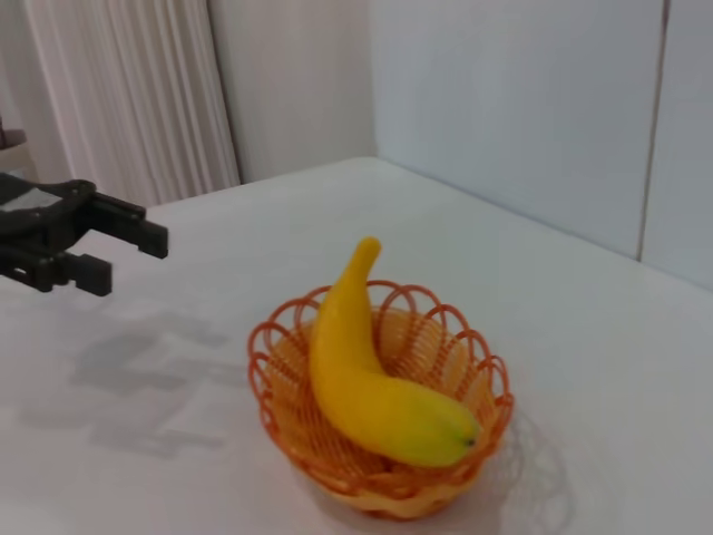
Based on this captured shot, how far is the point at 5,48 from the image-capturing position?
1.58 meters

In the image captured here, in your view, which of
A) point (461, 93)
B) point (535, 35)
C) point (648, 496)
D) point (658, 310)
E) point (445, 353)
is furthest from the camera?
point (461, 93)

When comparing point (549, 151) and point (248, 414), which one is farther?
point (549, 151)

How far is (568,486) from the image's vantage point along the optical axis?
317mm

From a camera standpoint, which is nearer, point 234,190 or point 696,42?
point 696,42

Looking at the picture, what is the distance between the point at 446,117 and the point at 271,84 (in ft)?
2.34

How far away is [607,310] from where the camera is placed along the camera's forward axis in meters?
0.46

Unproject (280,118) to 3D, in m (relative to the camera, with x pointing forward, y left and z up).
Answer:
(1.327, 0.164, 0.295)

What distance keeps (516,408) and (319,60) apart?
2.750ft

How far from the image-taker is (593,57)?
502 millimetres

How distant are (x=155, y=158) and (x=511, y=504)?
1.49 m

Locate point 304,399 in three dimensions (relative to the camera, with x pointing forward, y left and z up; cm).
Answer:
(37.1, 3.2, -7.2)

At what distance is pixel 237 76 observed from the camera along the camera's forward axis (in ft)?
4.92

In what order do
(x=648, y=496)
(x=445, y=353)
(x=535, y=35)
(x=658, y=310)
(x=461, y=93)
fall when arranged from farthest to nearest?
(x=461, y=93) > (x=535, y=35) > (x=658, y=310) > (x=445, y=353) > (x=648, y=496)

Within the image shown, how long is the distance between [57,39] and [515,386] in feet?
4.50

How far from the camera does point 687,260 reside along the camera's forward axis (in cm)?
48.0

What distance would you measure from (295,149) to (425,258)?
2.584ft

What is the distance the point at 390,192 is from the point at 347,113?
0.37 m

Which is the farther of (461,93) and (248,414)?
(461,93)

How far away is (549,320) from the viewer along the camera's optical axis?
453 mm

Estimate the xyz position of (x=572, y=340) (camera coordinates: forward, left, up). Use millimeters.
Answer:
(429, -132, -45)

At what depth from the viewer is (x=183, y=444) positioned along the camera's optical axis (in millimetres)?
371

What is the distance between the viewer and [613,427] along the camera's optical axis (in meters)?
0.35
